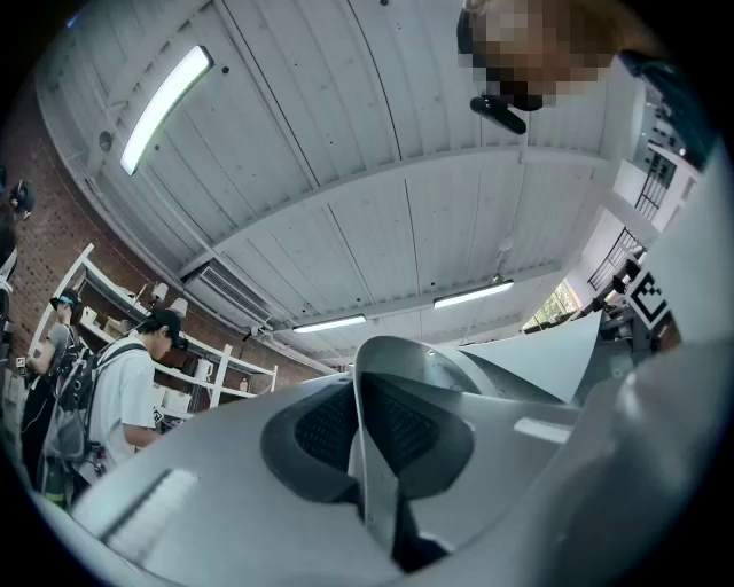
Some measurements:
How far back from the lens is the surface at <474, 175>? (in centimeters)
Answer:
The surface at <474, 175> sits about 129.0 cm away.
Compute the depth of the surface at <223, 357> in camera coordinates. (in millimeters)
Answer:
About 1813 mm from the camera.
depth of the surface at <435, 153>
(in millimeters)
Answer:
It's 1146 mm away.
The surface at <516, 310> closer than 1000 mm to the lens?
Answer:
No
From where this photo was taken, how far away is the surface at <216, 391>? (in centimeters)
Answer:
That's 155.2 cm.
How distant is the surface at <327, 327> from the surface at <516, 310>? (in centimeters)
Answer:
Around 448.7 cm.
